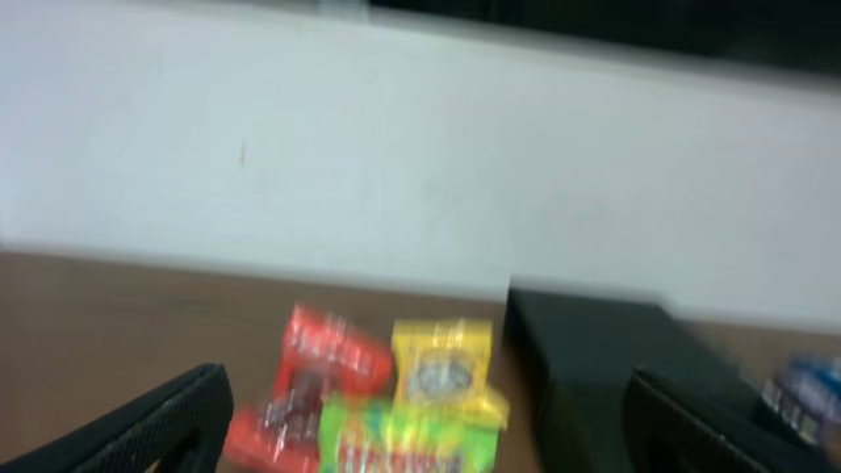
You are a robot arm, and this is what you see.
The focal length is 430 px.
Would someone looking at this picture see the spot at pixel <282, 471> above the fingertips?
no
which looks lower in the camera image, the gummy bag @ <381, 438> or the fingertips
the gummy bag @ <381, 438>
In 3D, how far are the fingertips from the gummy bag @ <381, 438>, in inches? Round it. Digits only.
11
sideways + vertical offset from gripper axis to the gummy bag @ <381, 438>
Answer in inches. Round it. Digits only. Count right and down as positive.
-1, 9
